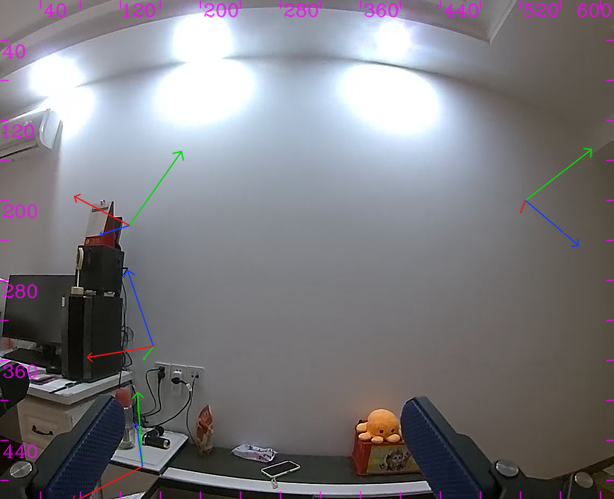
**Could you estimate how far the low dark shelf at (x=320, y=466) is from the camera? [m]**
1.20 m

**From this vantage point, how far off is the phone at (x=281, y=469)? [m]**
1.13 m

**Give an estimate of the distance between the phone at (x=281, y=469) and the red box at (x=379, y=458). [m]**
0.41 m

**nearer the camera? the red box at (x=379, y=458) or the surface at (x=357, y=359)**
the red box at (x=379, y=458)

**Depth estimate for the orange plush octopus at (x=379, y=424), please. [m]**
1.18 m

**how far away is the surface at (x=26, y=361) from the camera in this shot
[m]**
1.08 m

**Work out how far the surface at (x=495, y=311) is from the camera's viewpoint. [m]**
1.50 m

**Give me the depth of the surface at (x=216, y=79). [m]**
1.67 m

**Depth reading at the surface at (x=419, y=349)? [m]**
1.44 m

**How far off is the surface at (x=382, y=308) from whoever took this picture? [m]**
1.47 m

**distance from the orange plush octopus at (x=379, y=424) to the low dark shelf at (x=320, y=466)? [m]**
0.32 m

